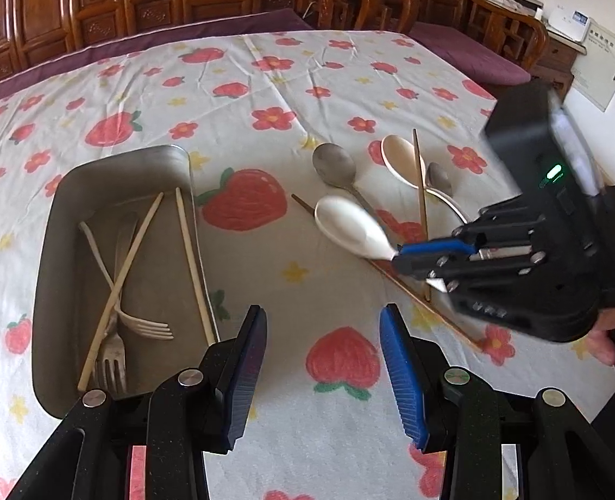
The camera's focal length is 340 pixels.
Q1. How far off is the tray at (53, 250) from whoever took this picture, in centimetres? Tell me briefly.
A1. 19.6 cm.

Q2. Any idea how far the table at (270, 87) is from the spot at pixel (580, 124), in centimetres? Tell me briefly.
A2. roughly 179.6 cm

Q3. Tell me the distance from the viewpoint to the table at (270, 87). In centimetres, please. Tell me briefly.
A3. 43.0 cm, roughly.

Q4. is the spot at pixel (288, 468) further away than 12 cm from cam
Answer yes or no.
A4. yes

